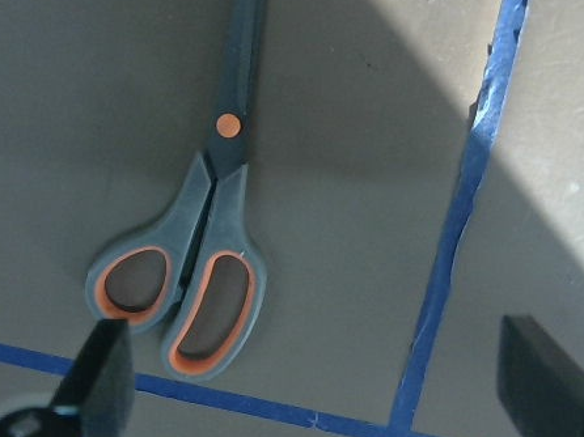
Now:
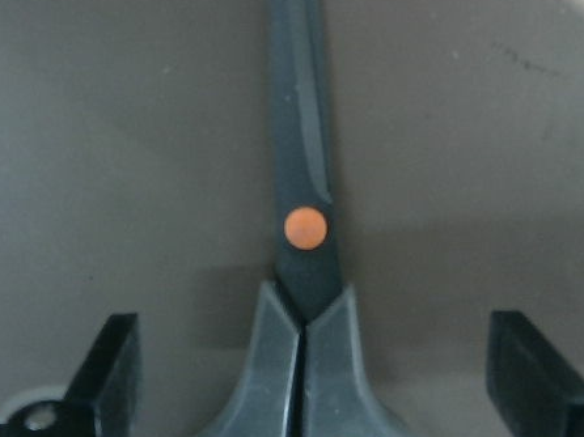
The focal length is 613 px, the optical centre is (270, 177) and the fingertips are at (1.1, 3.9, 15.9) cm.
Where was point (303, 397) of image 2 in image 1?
[206, 219]
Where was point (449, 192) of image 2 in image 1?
[312, 124]
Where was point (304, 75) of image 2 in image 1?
[246, 39]
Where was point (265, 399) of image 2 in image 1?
[184, 216]
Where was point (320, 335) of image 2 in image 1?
[223, 187]
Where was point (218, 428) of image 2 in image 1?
[154, 228]
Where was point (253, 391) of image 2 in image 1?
[179, 210]
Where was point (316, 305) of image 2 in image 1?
[224, 170]
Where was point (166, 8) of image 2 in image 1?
out of view
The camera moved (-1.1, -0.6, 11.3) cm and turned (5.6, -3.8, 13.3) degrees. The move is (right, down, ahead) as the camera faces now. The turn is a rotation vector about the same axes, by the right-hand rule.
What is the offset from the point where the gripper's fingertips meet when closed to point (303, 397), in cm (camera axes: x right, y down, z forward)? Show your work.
In image 1: (206, 219)
Lens distortion: small
Without the rotation = (206, 219) rotated by (-5.6, 3.8, -13.3) degrees = (264, 288)
Disparity in y = 288 - 397 = -109 px
Pixels from centre = 288 - 177 = 111 px
Depth = (focal length * move down - pixels from centre * move ahead) / disparity = (613 * (-0.6) - 111 * 11.3) / (-109) = (-367.8 - 1254.3) / (-109) = -1622.1 / (-109) = 14.9 cm
Right of the camera = (x - centre x) * depth / focal length = (303 - 270) * 14.9 / 613 = 0.8 cm
Down from the camera = (y - centre y) * depth / focal length = (397 - 177) * 14.9 / 613 = 5.3 cm
Offset = (right, down, depth) - fingertips = (0.8, 5.3, 14.9) - (1.1, 3.9, 15.9) = (-0.3, 1.4, -1.0) cm
Between the fingers? maybe
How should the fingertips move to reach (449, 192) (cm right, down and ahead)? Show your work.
In image 1: (312, 124)
Lens distortion: small
Without the rotation = (312, 124) rotated by (-5.6, 3.8, -13.3) degrees = (346, 170)
Disparity in x = 346 - 449 = -103 px
Pixels from centre = 346 - 270 = 76 px
Depth = (focal length * move right - pixels from centre * move ahead) / disparity = (613 * (-1.1) - 76 * 11.3) / (-103) = (-674.3 - 858.8) / (-103) = -1533.1 / (-103) = 14.9 cm
Right of the camera = (x - centre x) * depth / focal length = (449 - 270) * 14.9 / 613 = 4.4 cm
Down from the camera = (y - centre y) * depth / focal length = (192 - 177) * 14.9 / 613 = 0.4 cm
Offset = (right, down, depth) - fingertips = (4.4, 0.4, 14.9) - (1.1, 3.9, 15.9) = (3.3, -3.5, -1.0) cm
Between the fingers? no
